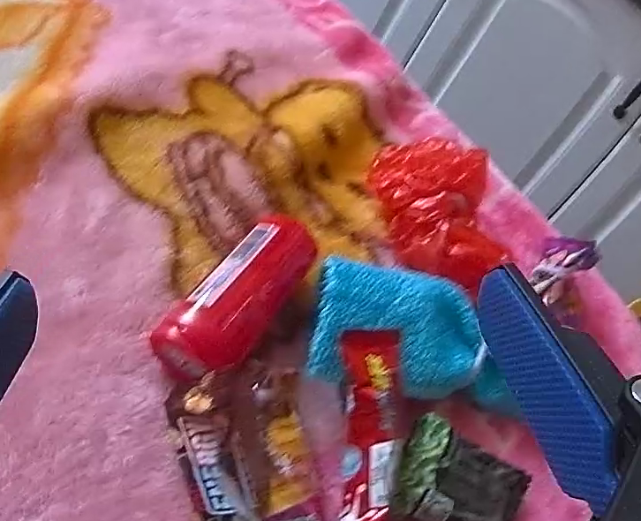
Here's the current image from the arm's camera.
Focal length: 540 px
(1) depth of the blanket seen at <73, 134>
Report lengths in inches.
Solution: 10.2
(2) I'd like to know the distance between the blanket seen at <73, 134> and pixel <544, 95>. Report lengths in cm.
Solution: 80.0
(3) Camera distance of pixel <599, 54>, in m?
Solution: 0.746
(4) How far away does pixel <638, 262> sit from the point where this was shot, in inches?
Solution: 33.0
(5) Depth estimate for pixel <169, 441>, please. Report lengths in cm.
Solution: 20.3
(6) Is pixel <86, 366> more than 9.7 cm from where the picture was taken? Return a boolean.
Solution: true
